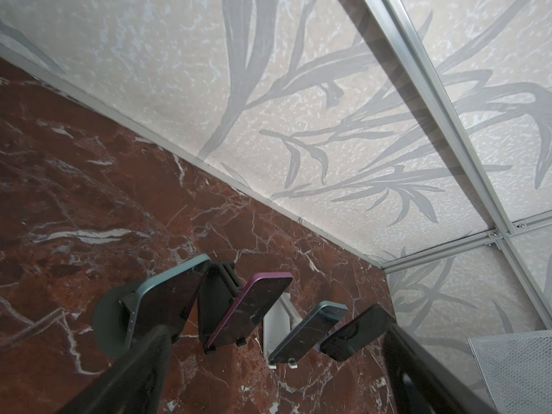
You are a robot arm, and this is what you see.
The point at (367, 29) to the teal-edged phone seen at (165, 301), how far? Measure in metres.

0.409 m

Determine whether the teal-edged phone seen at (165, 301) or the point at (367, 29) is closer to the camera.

The teal-edged phone seen at (165, 301)

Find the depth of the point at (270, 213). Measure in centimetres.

57.5 cm

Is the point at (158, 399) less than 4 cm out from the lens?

No

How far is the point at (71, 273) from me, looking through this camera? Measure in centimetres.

28.1 cm

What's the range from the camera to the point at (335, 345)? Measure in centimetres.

46.2 cm

